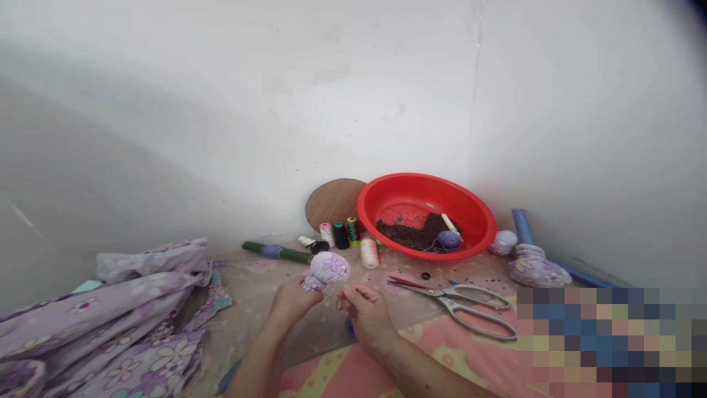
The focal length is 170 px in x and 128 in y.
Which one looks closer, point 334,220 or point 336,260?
point 336,260

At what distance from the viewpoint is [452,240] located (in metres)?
0.467

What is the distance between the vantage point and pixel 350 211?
0.633 m

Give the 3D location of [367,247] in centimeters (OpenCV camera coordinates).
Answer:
(5.9, 20.0, 51.5)

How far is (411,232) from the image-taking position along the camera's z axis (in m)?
0.573

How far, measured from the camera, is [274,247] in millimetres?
553

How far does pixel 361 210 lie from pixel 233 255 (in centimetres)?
48.3

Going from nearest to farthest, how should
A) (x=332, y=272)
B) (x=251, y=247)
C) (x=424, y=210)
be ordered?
1. (x=332, y=272)
2. (x=251, y=247)
3. (x=424, y=210)

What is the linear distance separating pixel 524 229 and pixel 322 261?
0.531 meters

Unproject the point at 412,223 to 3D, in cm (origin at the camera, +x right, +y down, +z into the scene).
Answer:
(23.2, 12.2, 61.5)

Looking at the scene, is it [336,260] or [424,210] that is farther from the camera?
[424,210]

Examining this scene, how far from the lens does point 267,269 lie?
512 millimetres

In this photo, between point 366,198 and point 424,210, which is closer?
point 366,198

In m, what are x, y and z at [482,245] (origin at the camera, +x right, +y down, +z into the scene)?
(0.334, 0.158, 0.428)

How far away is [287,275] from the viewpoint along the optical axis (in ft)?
1.565

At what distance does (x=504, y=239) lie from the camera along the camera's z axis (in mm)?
454

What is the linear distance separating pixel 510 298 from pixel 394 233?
300 mm

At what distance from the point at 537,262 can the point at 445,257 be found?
168 mm

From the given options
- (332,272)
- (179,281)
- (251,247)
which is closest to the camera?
(332,272)

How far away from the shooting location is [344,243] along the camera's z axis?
0.585 m

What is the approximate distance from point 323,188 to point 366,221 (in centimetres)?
20.2

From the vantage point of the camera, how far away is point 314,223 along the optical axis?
59.2 cm

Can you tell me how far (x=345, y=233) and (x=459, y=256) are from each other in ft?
1.058
